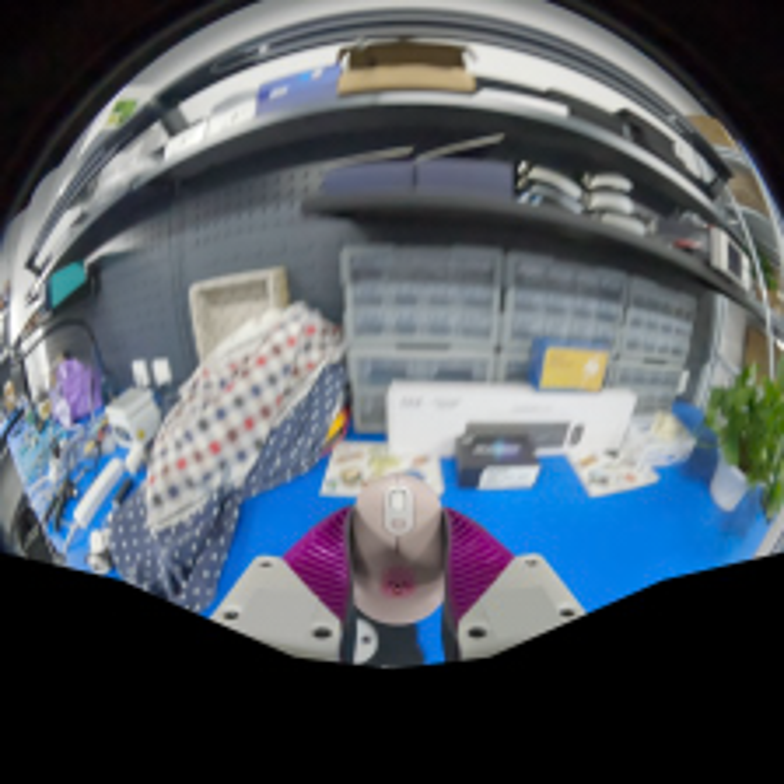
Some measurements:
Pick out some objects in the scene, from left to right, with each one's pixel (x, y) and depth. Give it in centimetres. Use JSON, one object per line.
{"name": "navy polka dot cloth", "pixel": [183, 561], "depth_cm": 30.6}
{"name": "beige woven basket", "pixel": [218, 306], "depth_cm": 70.3}
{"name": "checkered cloth", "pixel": [222, 421], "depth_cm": 43.3}
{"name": "dark blue storage box", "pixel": [386, 176], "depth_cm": 38.5}
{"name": "white keyboard box", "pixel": [421, 414], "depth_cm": 55.8}
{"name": "dark blue storage box", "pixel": [463, 176], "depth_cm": 36.7}
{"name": "black small box", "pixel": [484, 460], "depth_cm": 50.1}
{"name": "yellow blue box", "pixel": [575, 365], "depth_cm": 48.8}

